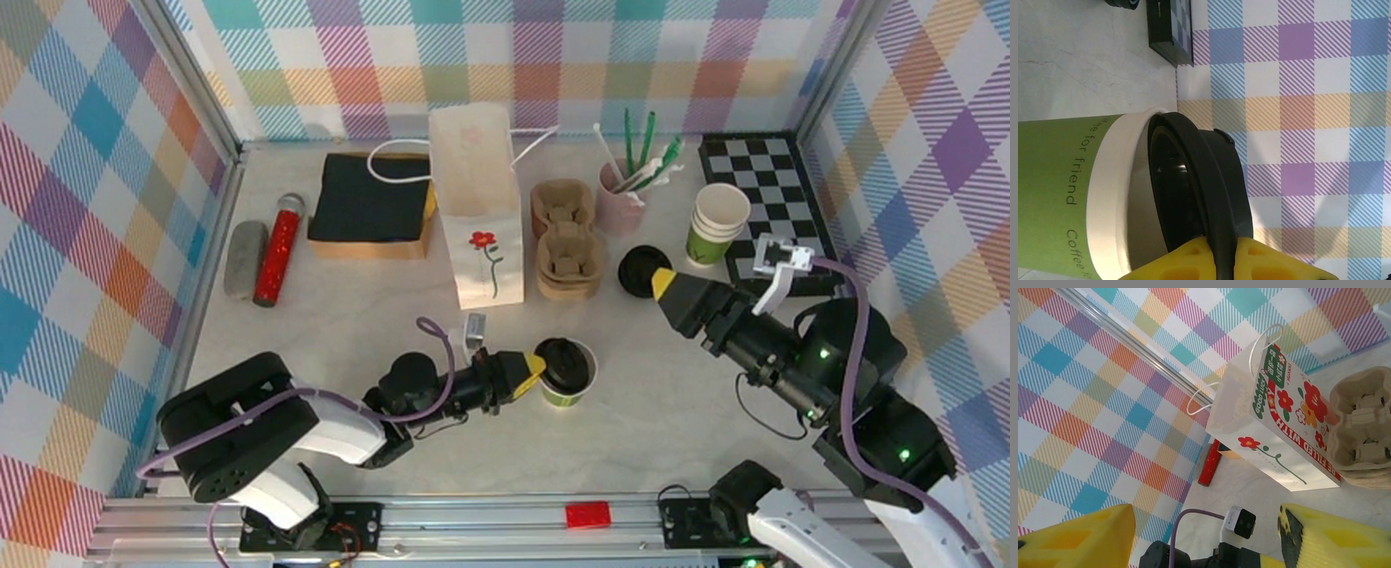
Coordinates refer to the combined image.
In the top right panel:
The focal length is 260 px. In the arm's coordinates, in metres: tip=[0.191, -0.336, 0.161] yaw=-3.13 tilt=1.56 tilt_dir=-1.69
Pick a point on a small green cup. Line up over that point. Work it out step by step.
Small green cup: pixel (1063, 195)
Spot straight below the gripper: (1111, 258)
Offset right in the picture ≈ -0.023 m
Offset up in the picture ≈ 0.011 m
Picture right, in the arm's axes = (cos(yaw), sin(yaw)) = (cos(-3.13), sin(-3.13)) = (-1.000, -0.012)
Picture up, in the arm's axes = (-sin(yaw), cos(yaw)) = (0.012, -1.000)
Move = offset right × picture right + offset up × picture up = -0.023 × (-1.000, -0.012) + 0.011 × (0.012, -1.000) = (0.023, -0.011) m
Goal = tip + move = (0.191, -0.336) + (0.023, -0.011) = (0.214, -0.347) m
Length of the move = √(0.023² + (-0.011)²) = 0.025 m
Lined up before moving (within 0.02 m)? 0.025 ≥ 0.02, so no
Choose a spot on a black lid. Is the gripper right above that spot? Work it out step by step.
Black lid: pixel (1206, 182)
Spot straight below the gripper: (1111, 258)
Offset right in the picture ≈ -0.032 m (as if seen from straight overhead; perspective puts the point's pixel right of the landing spot)
Offset up in the picture ≈ 0.002 m
Picture right, in the arm's axes = (cos(yaw), sin(yaw)) = (cos(-3.13), sin(-3.13)) = (-1.000, -0.012)
Picture up, in the arm's axes = (-sin(yaw), cos(yaw)) = (0.012, -1.000)
Move = offset right × picture right + offset up × picture up = -0.032 × (-1.000, -0.012) + 0.002 × (0.012, -1.000) = (0.032, -0.002) m
Goal = tip + move = (0.191, -0.336) + (0.032, -0.002) = (0.223, -0.338) m
Length of the move = √(0.032² + (-0.002)²) = 0.032 m
Lined up (within 0.02 m)? 0.032 ≥ 0.02, so no
